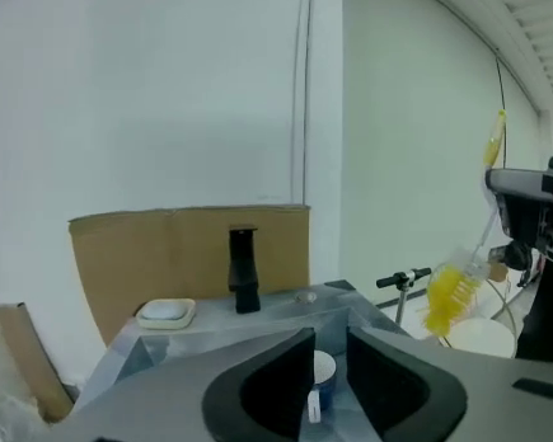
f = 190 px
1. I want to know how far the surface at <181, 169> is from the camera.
About 44 centimeters.
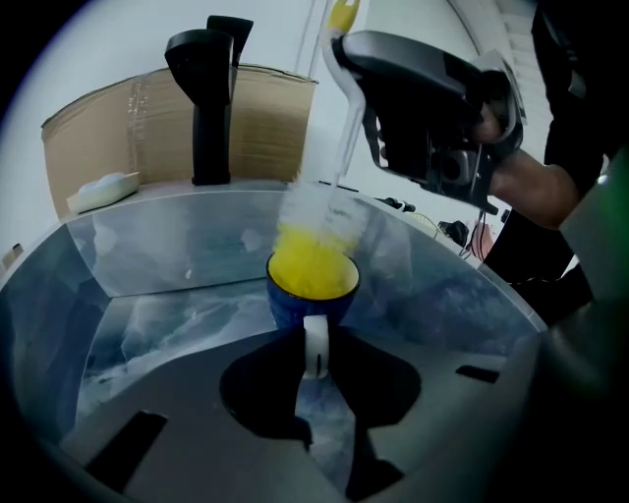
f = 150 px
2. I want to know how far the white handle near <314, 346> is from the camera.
About 9 centimeters.
